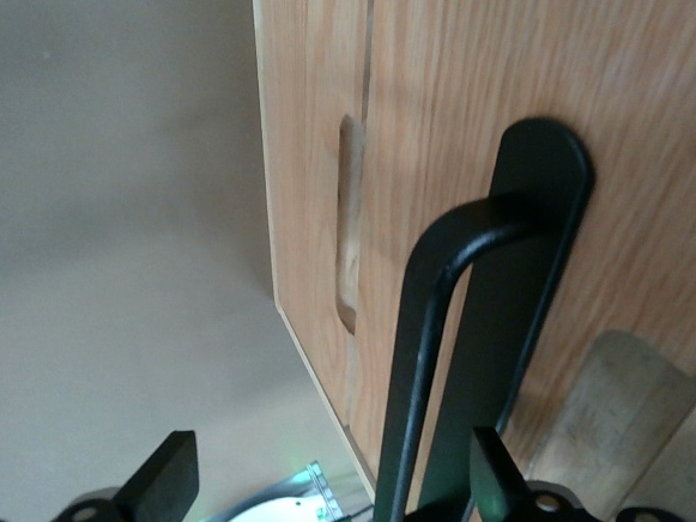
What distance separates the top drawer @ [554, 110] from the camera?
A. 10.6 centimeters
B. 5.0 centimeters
A
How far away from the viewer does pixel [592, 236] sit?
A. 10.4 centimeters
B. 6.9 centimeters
A
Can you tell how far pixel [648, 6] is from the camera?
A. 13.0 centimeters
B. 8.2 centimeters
B
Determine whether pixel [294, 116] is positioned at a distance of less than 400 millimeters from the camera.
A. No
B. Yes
B
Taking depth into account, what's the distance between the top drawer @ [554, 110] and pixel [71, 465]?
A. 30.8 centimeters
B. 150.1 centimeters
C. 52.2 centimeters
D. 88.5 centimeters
C
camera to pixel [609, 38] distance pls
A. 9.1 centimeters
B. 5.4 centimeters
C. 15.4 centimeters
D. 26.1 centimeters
A
